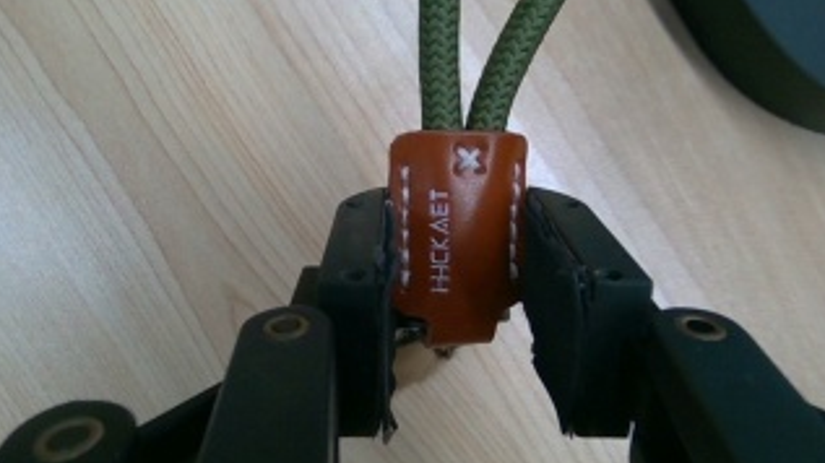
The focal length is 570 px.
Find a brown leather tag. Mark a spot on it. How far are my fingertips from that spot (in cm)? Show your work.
Where the fingertips would meet: at (455, 235), depth ≈ 11.2 cm
Brown leather tag: at (454, 170), depth ≈ 9.0 cm
Forward = object depth − fingertip depth = 9.0 − 11.2 = -2.2 cm
Right of the fingertips ≈ -0.2 cm
Down from the fingertips ≈ -1.2 cm
Distance = √(forward² + right² + down²) = √((-2.2)² + (-0.2)² + (-1.2)²) = 2.5 cm
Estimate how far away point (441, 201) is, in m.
0.09
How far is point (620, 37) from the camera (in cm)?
19.3
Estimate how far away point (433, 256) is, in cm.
9.3
